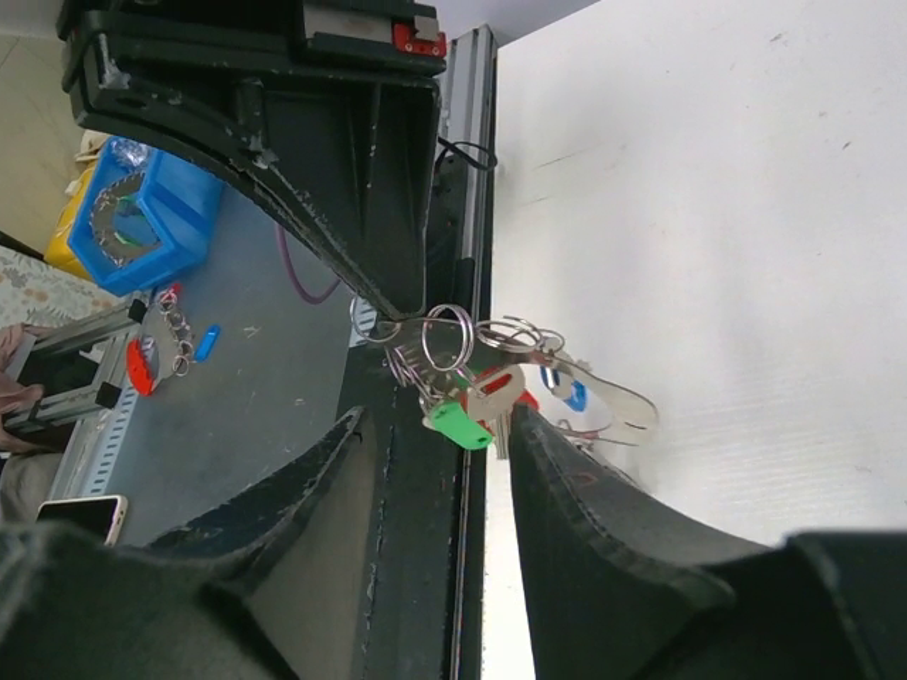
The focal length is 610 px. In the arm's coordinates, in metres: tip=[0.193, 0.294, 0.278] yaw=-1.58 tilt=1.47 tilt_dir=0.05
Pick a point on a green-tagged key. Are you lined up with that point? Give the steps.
Green-tagged key: pixel (452, 424)
Spot straight below the gripper: (687, 596)
Gap right in the picture ≈ -0.034 m
Gap up in the picture ≈ 0.033 m
Picture right, in the arm's axes = (cos(yaw), sin(yaw)) = (cos(-1.58), sin(-1.58)) = (-0.009, -1.000)
Picture up, in the arm's axes = (-sin(yaw), cos(yaw)) = (1.000, -0.009)
Move = gap right × picture right + gap up × picture up = -0.034 × (-0.009, -1.000) + 0.033 × (1.000, -0.009) = (0.033, 0.034) m
New position = tip + move = (0.193, 0.294) + (0.033, 0.034) = (0.226, 0.328) m
Length of the move = √(0.033² + 0.034²) = 0.047 m
Lined up (within 0.02 m)? 0.047 ≥ 0.02, so no
